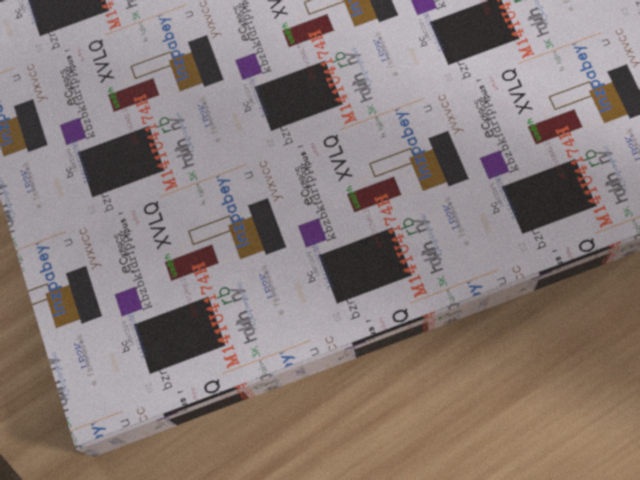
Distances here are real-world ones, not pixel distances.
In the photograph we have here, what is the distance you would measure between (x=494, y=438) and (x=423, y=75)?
11.7cm

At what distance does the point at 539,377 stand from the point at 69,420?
0.477 feet

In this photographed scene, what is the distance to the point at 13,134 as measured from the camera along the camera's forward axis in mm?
389

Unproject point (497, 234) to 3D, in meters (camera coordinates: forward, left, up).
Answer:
(0.367, -0.054, 0.002)

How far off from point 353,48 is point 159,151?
71mm

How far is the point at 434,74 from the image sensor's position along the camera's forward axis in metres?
0.384

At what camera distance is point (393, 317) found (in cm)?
36.3

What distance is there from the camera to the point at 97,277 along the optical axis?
0.373 meters

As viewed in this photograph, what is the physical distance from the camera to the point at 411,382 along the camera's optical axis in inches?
14.86

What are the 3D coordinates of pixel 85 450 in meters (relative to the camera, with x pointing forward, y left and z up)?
(0.365, 0.072, -0.064)

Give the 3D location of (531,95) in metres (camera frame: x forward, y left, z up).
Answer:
(0.379, -0.067, 0.046)

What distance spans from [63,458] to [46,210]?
0.079 meters

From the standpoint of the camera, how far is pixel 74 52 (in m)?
0.396

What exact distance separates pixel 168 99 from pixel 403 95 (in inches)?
3.00

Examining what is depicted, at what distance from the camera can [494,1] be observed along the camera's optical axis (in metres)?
0.389

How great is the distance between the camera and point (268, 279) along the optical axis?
36.9cm

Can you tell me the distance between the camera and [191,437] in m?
0.378

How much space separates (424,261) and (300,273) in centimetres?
3.8
